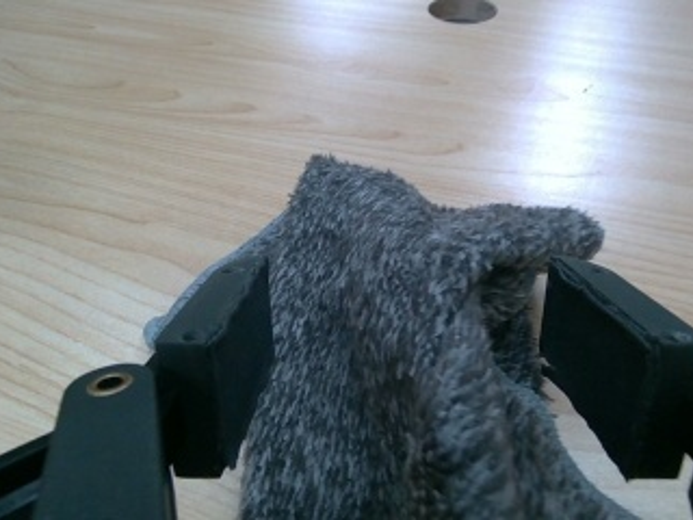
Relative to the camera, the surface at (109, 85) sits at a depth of 29.1 centimeters.
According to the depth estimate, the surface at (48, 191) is 22.8 centimeters from the camera.
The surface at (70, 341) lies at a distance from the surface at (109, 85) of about 18.5 centimeters.
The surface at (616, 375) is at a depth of 7.4 centimeters.
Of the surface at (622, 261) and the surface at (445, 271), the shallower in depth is the surface at (445, 271).
